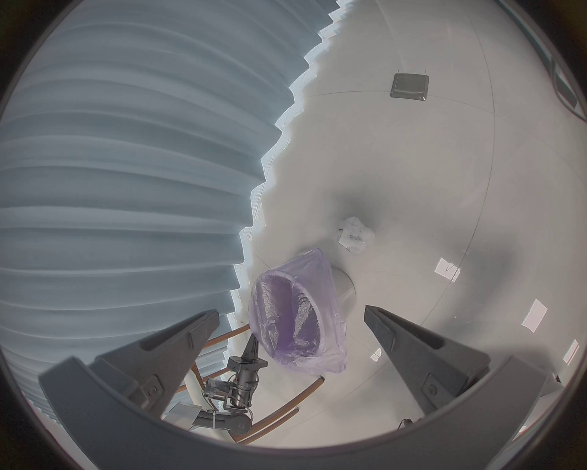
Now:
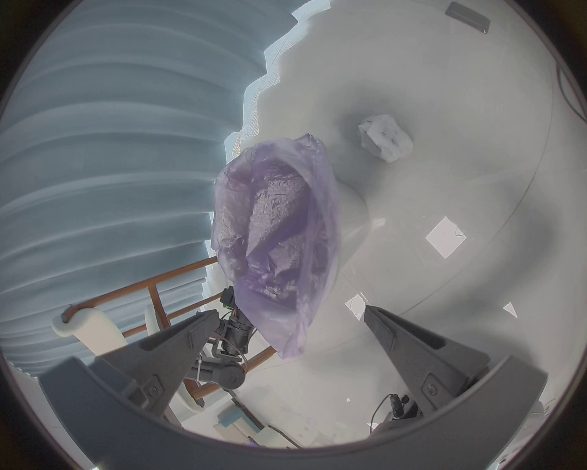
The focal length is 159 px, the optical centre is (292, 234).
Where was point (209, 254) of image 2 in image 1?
[232, 327]
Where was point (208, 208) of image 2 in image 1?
[230, 287]
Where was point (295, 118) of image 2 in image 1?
[292, 220]
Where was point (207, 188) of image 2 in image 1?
[228, 270]
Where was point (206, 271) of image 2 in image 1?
[228, 341]
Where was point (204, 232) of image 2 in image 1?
[226, 306]
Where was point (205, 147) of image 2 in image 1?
[225, 241]
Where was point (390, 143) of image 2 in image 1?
[356, 241]
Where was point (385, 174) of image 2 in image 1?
[360, 257]
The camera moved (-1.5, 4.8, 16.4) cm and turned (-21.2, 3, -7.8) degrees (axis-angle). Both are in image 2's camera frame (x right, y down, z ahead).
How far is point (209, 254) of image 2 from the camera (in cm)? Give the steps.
Match in image 1: (232, 327)
Lens distortion: too large to triangulate
Depth by eye ~ 82.8 cm
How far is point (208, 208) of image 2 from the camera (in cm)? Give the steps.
Match in image 1: (230, 287)
Lens distortion: too large to triangulate
Depth by eye ~ 67.1 cm
